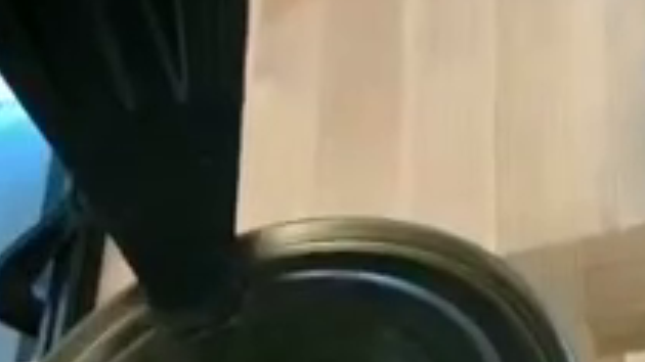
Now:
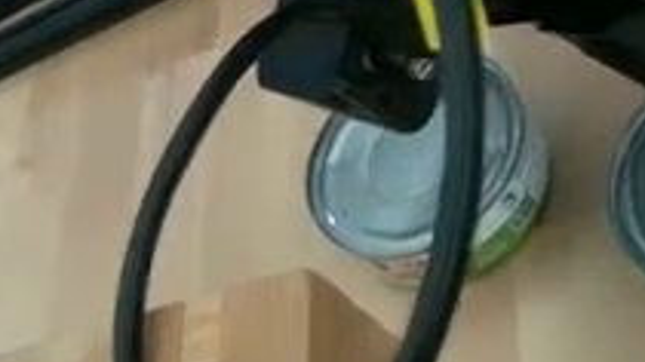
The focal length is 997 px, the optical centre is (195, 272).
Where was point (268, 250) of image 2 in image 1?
[586, 154]
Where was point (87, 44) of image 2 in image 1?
out of view
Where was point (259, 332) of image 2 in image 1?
out of view
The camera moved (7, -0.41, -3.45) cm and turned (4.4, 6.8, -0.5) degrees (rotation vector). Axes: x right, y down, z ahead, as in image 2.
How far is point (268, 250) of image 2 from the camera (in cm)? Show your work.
Same point in image 1: (586, 154)
Lens distortion: small
With the camera's turn undone = (586, 154) rotated by (-4.4, -6.8, 0.5) degrees = (454, 237)
Disparity in x = 454 - 268 = 186 px
Pixels from centre = 454 - 195 = 259 px
Depth = (focal length · move right - pixels from centre · move ahead) / disparity = (997 · 7 - 259 · (-3.45)) / 186 = (6979 - (-893.55)) / 186 = 7872.55 / 186 = 42.3 cm
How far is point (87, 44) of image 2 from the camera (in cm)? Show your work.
Same point in image 1: out of view, so can't triangulate
Estimated depth ≈ 56.9 cm
